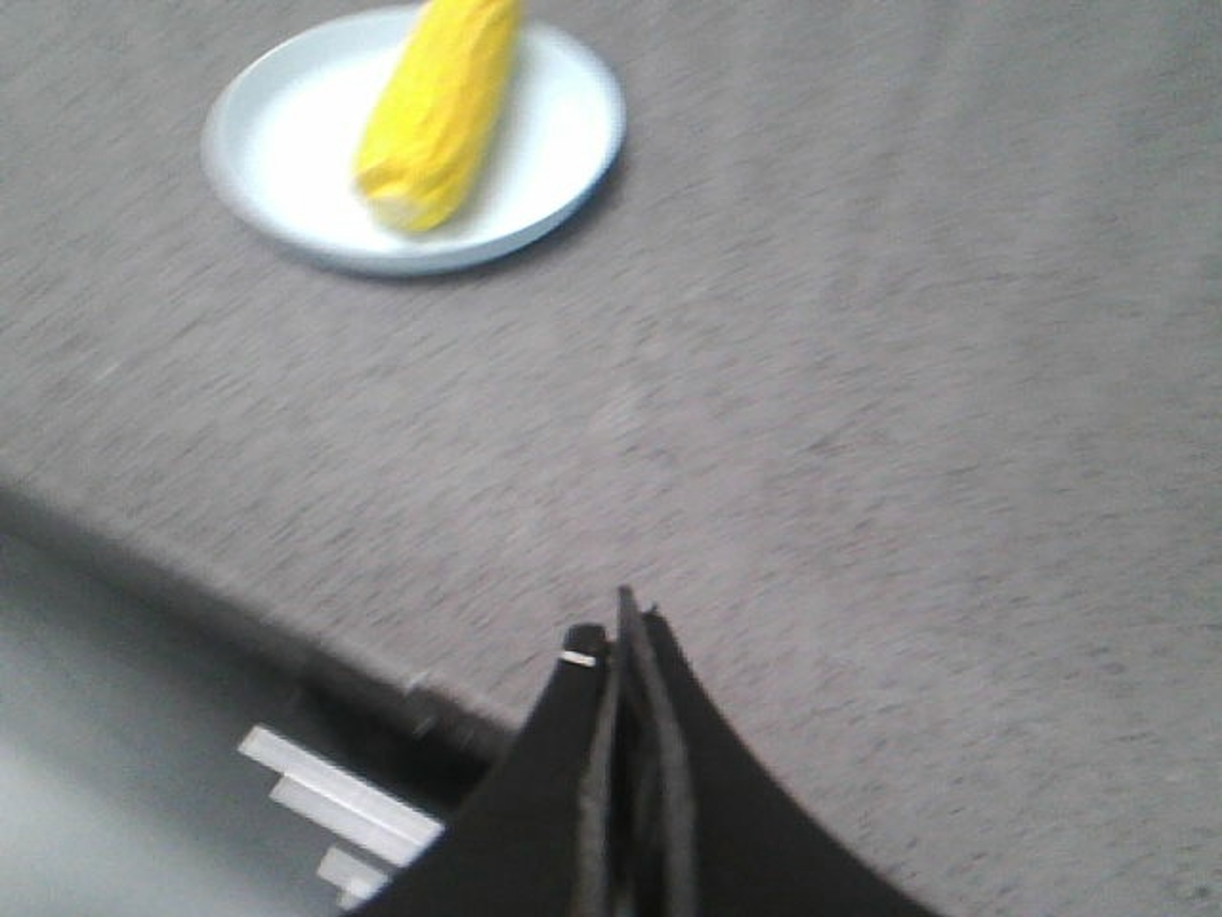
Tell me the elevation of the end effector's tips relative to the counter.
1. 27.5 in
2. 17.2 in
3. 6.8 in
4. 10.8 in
3. 6.8 in
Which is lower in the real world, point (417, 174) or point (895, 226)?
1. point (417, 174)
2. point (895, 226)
2. point (895, 226)
